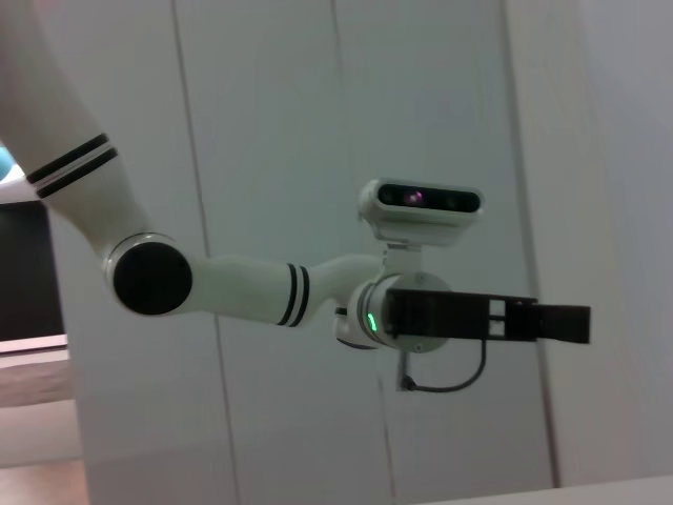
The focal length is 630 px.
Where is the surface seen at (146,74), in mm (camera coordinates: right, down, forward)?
(-459, -421, 1496)

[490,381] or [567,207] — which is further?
[490,381]

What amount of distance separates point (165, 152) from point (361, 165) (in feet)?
1.528

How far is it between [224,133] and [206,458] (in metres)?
0.757

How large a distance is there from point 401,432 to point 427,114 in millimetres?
736

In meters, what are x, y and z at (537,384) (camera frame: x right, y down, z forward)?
(0.439, 0.294, 1.448)

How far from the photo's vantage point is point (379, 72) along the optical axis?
144.1 cm

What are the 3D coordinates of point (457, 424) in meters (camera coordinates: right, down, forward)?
(0.263, 0.392, 1.474)

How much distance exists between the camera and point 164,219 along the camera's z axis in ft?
5.008

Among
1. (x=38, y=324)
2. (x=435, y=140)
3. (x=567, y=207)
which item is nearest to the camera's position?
(x=567, y=207)

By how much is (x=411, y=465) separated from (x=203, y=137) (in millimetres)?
910

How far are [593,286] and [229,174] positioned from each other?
844 millimetres

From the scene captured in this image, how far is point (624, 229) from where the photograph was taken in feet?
3.102

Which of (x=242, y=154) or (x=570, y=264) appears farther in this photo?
(x=242, y=154)

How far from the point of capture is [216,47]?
4.860 feet

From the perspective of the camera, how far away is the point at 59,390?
358.0 centimetres

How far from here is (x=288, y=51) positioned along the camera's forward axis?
1.461 metres

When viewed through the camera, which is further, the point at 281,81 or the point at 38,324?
the point at 38,324

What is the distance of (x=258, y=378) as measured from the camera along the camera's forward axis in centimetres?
151.1

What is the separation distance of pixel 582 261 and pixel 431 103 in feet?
1.696

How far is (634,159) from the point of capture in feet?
2.910

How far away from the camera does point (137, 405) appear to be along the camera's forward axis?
1.461 metres

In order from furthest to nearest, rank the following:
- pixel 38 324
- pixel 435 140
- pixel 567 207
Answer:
pixel 38 324 > pixel 435 140 > pixel 567 207
